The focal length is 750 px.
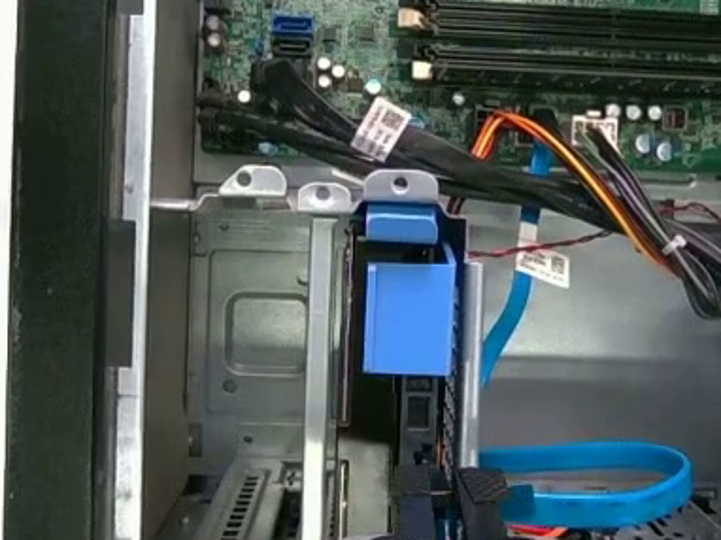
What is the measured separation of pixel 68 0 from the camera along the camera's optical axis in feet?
0.51

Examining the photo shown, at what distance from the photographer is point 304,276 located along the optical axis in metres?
0.33

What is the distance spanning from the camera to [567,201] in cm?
26.3

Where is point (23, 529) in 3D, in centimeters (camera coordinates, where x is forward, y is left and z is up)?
(16.4, 7.1, -5.4)

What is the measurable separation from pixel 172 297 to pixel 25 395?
13.4 cm

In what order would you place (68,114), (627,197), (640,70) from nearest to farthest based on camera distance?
(68,114)
(627,197)
(640,70)

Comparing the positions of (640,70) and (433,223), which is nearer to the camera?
(433,223)

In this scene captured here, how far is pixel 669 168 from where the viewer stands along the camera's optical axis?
0.32 meters

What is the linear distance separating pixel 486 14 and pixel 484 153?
6.8cm

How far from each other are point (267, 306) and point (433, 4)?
0.15 meters

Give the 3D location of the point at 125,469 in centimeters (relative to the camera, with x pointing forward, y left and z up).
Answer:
(17.0, 5.1, -4.3)

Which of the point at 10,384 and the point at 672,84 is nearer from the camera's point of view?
the point at 10,384

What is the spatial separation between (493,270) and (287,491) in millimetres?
128

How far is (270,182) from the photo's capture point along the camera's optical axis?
0.567 ft

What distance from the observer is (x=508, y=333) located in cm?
27.0

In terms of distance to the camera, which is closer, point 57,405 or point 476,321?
point 57,405

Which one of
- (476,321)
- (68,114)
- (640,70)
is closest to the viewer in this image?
(68,114)

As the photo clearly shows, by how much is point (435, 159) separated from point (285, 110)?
0.193 feet

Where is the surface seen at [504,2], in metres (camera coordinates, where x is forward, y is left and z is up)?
(0.302, -0.060, 0.111)

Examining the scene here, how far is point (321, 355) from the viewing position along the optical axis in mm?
181

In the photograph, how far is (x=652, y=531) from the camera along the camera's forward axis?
1.031 feet

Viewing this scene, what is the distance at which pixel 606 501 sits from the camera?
0.16 m

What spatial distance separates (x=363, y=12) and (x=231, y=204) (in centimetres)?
15.7
